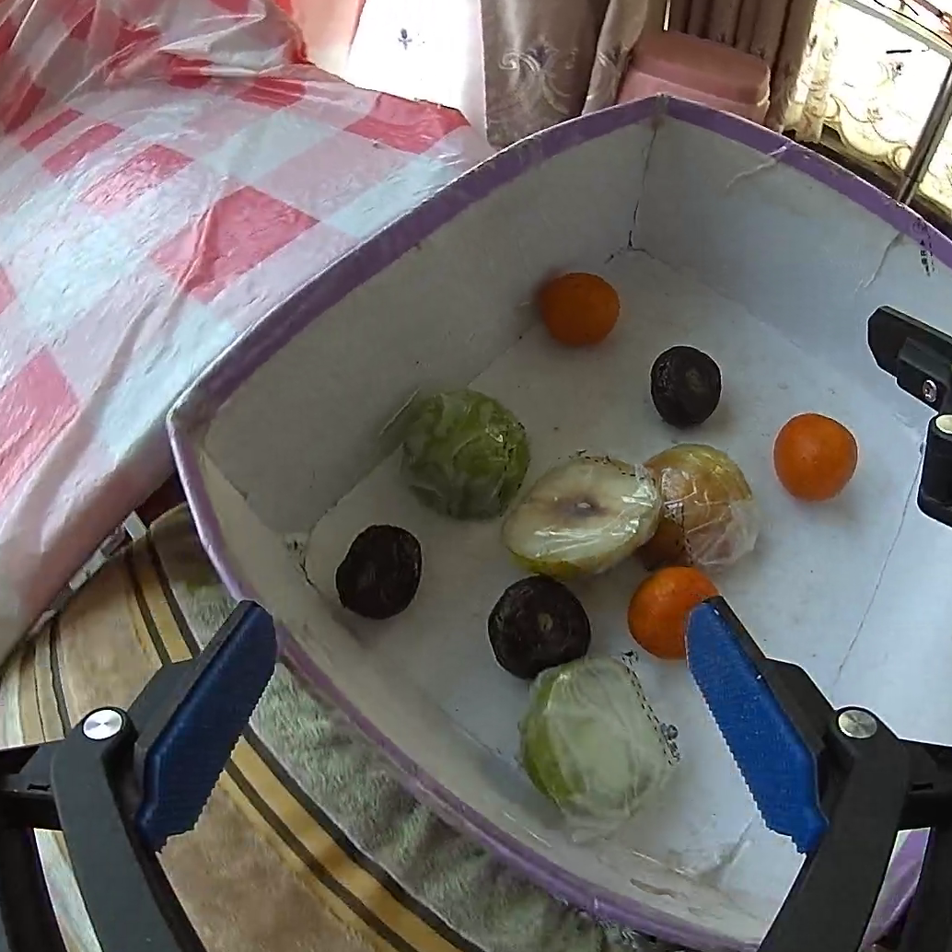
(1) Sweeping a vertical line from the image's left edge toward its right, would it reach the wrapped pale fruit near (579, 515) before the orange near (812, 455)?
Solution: Yes
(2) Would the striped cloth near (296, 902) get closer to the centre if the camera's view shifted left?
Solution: Yes
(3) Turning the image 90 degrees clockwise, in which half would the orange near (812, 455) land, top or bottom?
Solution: Bottom
